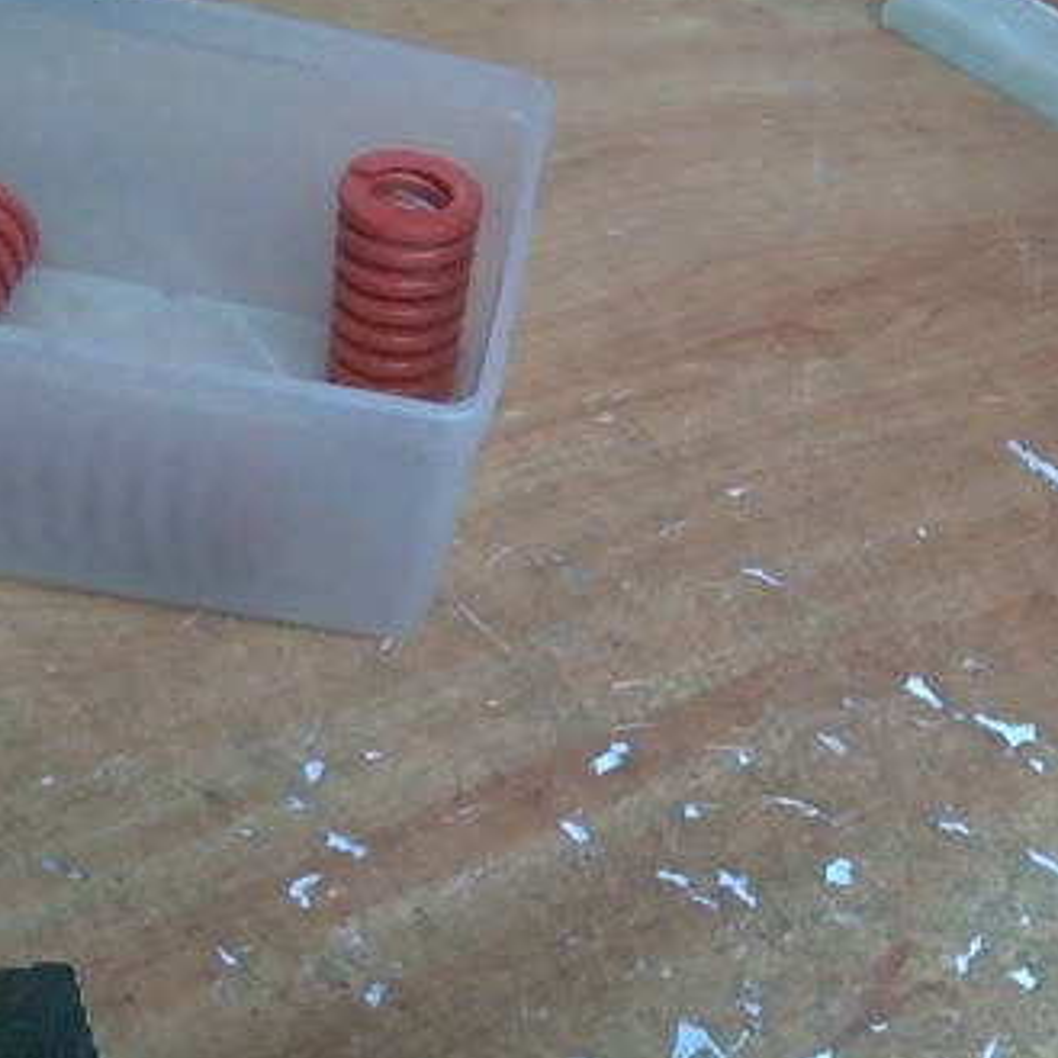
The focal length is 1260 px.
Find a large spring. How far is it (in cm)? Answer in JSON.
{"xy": [406, 200], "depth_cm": 26.2}
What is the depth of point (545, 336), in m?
0.323
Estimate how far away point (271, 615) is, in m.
0.246
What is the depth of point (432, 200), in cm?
26.7
